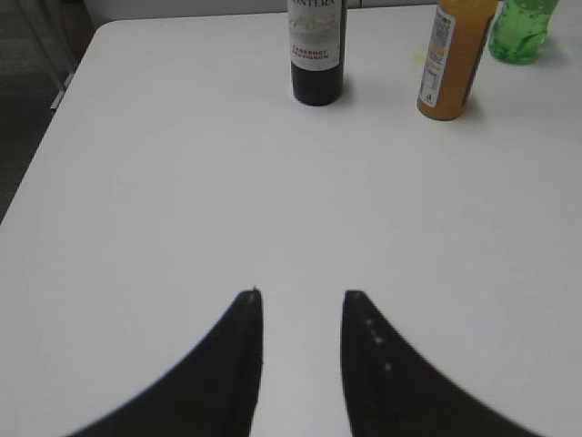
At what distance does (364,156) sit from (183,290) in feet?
0.744

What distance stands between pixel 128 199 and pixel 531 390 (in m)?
0.386

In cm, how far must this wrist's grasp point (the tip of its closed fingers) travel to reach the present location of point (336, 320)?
24.5

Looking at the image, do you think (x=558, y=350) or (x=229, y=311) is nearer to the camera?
(x=229, y=311)

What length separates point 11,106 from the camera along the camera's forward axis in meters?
1.746

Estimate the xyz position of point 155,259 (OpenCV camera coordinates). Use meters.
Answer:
(-0.126, 0.049, 0.406)

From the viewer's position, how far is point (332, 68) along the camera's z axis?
0.484 meters

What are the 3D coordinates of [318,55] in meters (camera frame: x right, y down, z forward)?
(0.026, -0.155, 0.466)

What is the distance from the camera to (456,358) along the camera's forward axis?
330mm

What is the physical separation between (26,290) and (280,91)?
1.127ft

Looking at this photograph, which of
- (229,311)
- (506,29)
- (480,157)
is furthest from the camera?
(506,29)

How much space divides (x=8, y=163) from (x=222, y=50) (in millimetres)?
1267

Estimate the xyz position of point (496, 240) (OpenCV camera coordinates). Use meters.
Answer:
(0.177, 0.031, 0.391)

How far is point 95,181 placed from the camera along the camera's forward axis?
18.72 inches

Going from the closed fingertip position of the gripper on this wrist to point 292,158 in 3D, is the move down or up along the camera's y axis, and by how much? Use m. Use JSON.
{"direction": "up", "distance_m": 0.082}

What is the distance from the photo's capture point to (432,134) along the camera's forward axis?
0.481 meters

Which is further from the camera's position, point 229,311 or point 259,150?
point 259,150

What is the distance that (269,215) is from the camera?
42.9 cm

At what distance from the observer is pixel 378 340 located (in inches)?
3.55

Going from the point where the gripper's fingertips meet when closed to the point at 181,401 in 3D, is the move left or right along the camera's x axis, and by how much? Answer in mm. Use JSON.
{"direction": "left", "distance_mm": 20}

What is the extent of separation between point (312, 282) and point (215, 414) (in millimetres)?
316

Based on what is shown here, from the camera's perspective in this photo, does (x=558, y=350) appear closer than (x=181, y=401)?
No

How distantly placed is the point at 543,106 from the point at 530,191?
0.430 feet

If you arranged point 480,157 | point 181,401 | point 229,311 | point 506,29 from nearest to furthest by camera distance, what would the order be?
point 181,401 → point 229,311 → point 480,157 → point 506,29

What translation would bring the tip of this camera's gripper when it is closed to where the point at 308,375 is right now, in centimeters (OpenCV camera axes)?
(0.9, 9.3, 21.0)

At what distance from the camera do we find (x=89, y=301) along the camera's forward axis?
0.383 metres

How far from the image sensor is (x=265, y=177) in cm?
46.0
